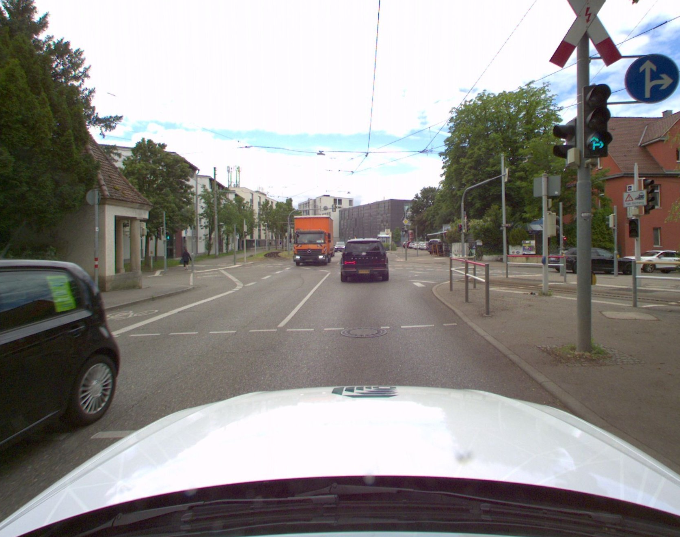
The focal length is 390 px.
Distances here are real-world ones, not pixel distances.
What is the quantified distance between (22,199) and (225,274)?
44.7ft

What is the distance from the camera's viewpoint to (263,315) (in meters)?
8.72

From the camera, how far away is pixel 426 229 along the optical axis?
76.2 m

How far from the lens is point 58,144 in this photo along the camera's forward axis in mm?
11083

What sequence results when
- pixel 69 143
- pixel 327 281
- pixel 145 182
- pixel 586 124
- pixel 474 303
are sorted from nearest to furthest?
pixel 586 124 < pixel 474 303 < pixel 69 143 < pixel 327 281 < pixel 145 182

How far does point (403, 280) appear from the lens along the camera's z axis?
50.0ft

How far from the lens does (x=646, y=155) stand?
29853 millimetres

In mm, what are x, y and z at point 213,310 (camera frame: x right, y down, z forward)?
(-2989, 971, 9656)

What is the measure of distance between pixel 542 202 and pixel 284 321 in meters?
27.8

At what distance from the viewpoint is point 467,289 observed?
11036 millimetres

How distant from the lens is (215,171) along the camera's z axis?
47.1 meters

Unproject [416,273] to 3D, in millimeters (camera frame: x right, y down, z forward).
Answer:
(3749, 236, 18980)

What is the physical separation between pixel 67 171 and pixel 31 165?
36.7 inches

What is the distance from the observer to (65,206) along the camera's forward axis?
443 inches

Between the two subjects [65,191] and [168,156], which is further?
[168,156]

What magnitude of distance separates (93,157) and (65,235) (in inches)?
112

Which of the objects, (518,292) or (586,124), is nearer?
(586,124)

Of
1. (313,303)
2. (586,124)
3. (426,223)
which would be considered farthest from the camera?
(426,223)

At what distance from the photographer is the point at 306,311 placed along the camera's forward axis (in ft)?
28.8

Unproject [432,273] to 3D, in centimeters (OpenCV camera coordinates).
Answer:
(448, 24, 1875)

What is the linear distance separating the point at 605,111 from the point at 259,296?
9.89m

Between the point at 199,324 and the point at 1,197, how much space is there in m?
6.40

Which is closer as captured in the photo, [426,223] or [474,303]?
[474,303]
